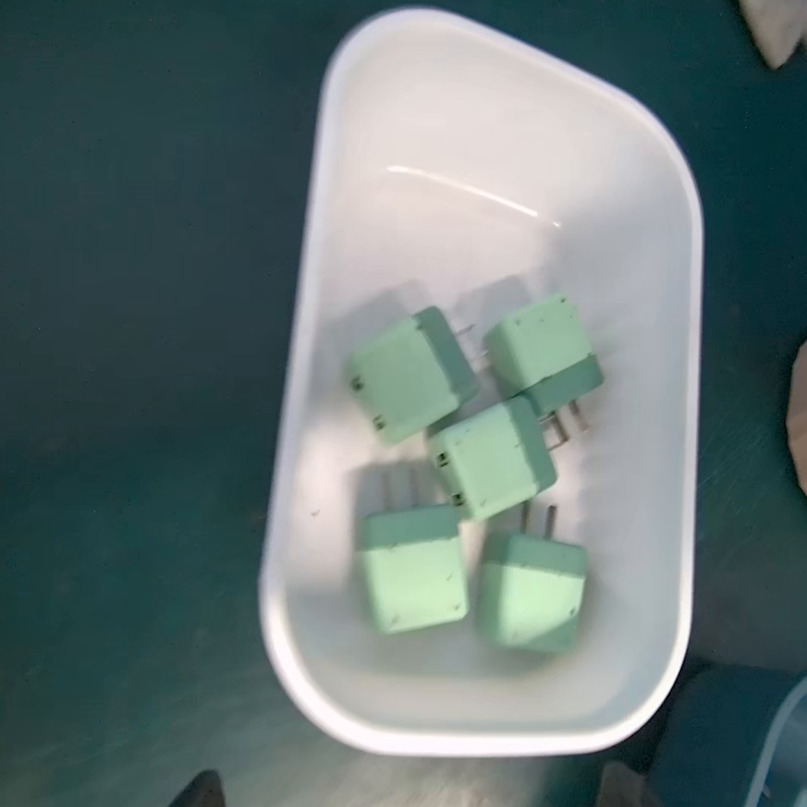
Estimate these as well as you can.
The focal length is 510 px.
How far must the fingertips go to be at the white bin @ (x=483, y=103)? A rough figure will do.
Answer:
0.23m
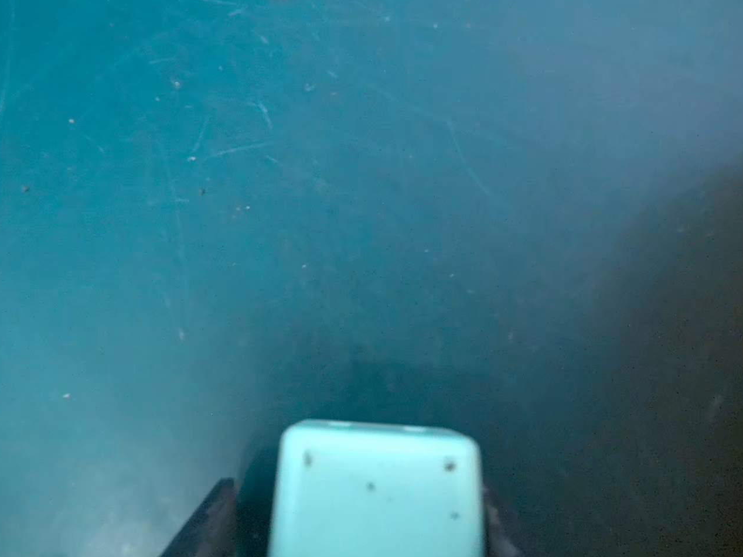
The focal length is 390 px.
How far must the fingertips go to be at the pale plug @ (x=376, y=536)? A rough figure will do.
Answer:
0.02m
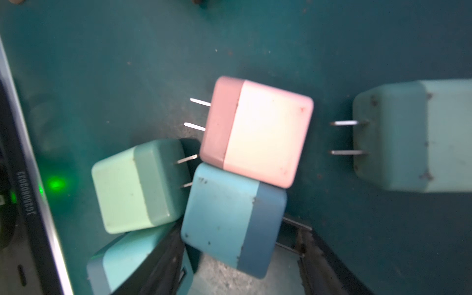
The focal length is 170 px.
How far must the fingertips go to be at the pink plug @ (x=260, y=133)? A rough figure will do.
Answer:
0.06m
